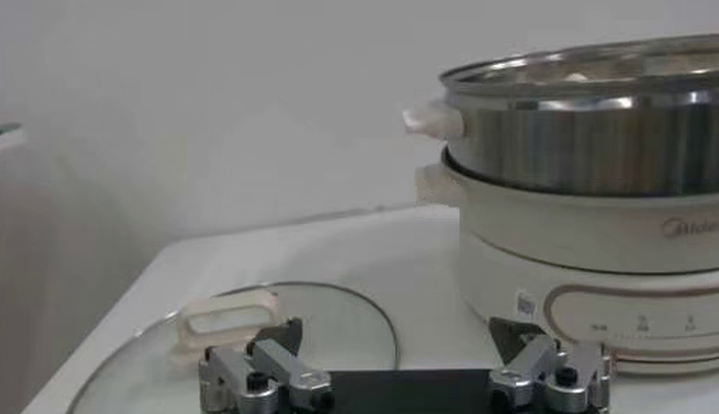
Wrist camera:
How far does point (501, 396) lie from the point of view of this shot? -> 154 millimetres
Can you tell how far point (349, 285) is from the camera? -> 538 millimetres
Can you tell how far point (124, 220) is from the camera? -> 747 millimetres
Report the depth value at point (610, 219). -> 299 millimetres
